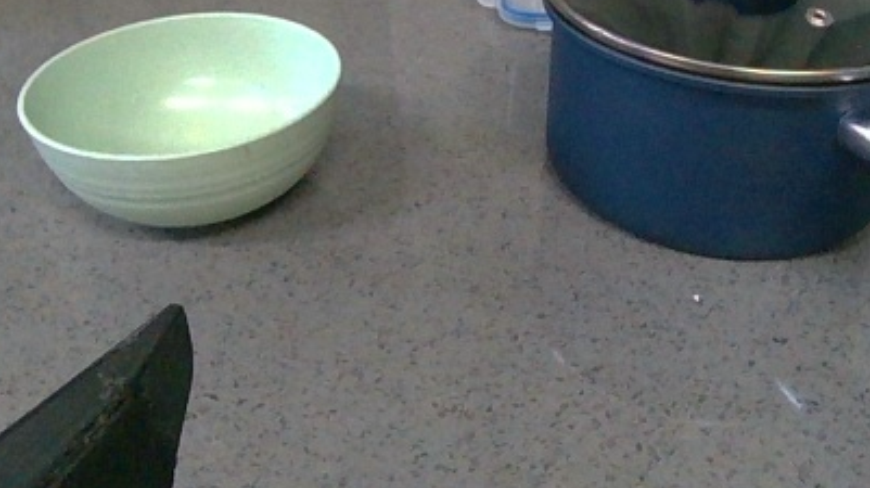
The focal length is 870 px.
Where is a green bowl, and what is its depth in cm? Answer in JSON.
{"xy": [185, 120], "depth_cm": 42.2}
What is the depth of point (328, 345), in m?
0.31
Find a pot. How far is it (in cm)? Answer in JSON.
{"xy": [697, 137], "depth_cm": 32.1}
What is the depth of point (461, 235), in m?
0.36
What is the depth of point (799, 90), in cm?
30.1
